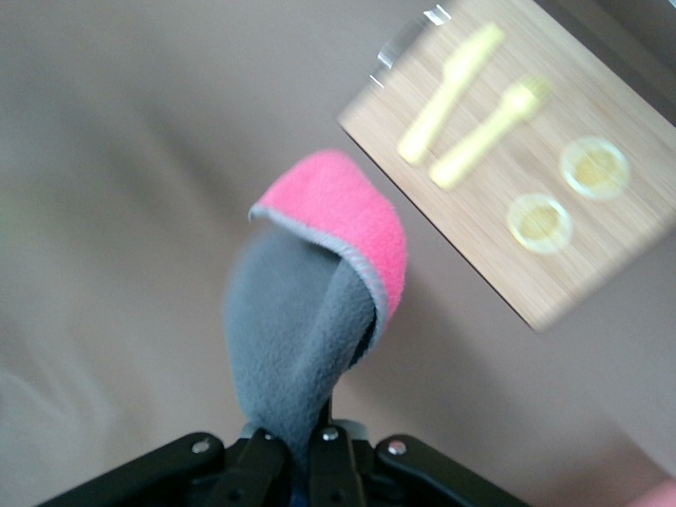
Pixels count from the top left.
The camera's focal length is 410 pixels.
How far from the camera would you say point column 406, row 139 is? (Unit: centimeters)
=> roughly 48.0 cm
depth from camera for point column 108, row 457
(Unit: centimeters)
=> roughly 63.2 cm
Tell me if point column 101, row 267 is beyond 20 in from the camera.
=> yes
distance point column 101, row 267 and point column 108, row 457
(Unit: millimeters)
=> roughly 298 mm
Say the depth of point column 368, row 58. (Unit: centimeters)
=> roughly 49.8 cm
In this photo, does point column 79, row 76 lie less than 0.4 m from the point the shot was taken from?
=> no
